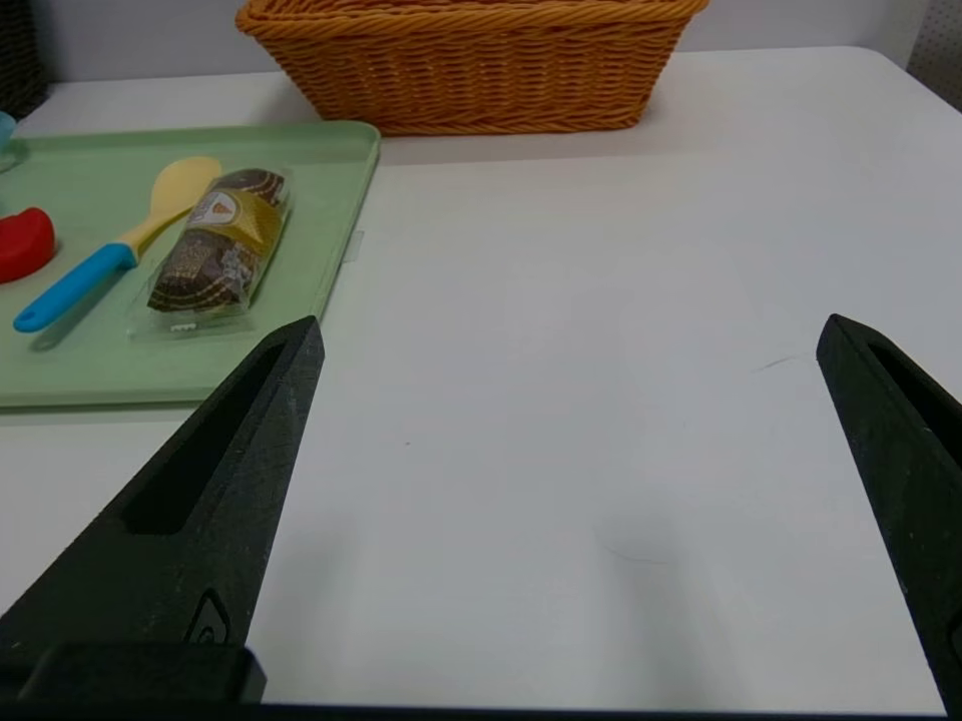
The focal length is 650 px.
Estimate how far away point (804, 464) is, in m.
0.231
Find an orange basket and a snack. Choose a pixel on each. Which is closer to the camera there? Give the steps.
Orange basket: pixel (467, 71), depth ≈ 41.1 cm
Snack: pixel (216, 250), depth ≈ 29.4 cm
Depths: 29.4 < 41.1
Closer: snack
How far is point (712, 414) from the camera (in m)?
0.250
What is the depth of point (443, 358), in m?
0.279
